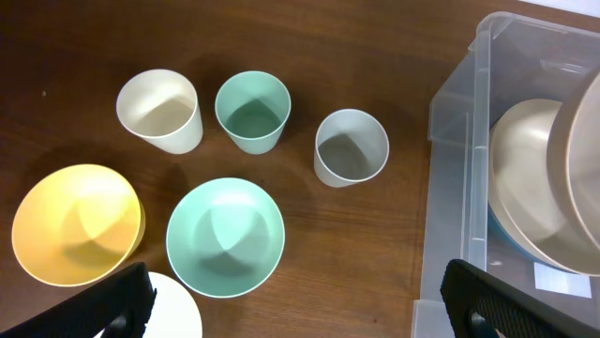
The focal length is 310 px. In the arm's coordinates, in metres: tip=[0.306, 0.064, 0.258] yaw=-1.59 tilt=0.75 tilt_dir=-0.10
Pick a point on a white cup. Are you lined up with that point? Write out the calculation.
White cup: at (351, 144)
Going straight down, the gripper lands at: (280, 264)
Gap right in the image ≈ 0.083 m
Gap up in the image ≈ 0.145 m
Image right, in the arm's axes = (cos(yaw), sin(yaw)) = (cos(-1.59), sin(-1.59)) = (-0.019, -1.000)
Image up, in the arm's axes = (-sin(yaw), cos(yaw)) = (1.000, -0.019)
Move = gap right * image right + gap up * image up = 0.083 * (-0.019, -1.000) + 0.145 * (1.000, -0.019) = (0.143, -0.086) m
New position = tip + move = (0.306, 0.064) + (0.143, -0.086) = (0.449, -0.022) m
Distance to move = sqrt(0.143^2 + (-0.086)^2) = 0.167 m
Lined up (within 0.02 m)? 0.167 >= 0.02, so no
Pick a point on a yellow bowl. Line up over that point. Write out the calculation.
Yellow bowl: at (80, 220)
Going straight down, the gripper lands at: (280, 264)
Gap right in the image ≈ -0.230 m
Gap up in the image ≈ 0.045 m
Image right, in the arm's axes = (cos(yaw), sin(yaw)) = (cos(-1.59), sin(-1.59)) = (-0.019, -1.000)
Image up, in the arm's axes = (-sin(yaw), cos(yaw)) = (1.000, -0.019)
Move = gap right * image right + gap up * image up = -0.230 * (-0.019, -1.000) + 0.045 * (1.000, -0.019) = (0.049, 0.229) m
New position = tip + move = (0.306, 0.064) + (0.049, 0.229) = (0.355, 0.293) m
Distance to move = sqrt(0.049^2 + 0.229^2) = 0.234 m
Already lined up (within 0.02 m)? 0.234 >= 0.02, so no
